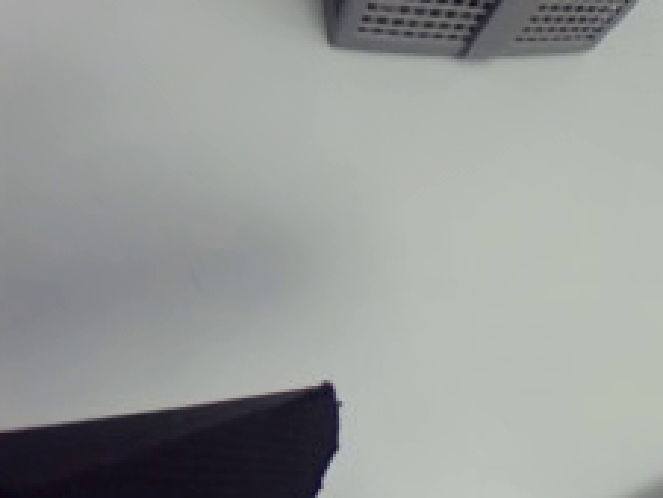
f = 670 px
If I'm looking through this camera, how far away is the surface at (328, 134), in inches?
~11 in
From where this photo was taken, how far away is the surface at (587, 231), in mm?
~290 mm
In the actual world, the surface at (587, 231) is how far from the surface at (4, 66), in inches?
~11 in
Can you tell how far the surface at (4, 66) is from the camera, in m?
~0.26 m
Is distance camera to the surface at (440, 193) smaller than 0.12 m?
No
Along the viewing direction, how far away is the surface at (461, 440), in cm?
~24 cm
